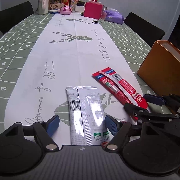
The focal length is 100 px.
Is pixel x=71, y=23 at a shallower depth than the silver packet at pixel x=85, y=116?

no

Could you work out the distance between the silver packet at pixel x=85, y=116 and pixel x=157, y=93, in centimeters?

21.4

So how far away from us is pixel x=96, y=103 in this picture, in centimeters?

18.2

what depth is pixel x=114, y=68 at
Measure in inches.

10.5

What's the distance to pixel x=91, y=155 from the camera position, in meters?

0.051

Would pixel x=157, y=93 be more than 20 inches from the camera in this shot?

no

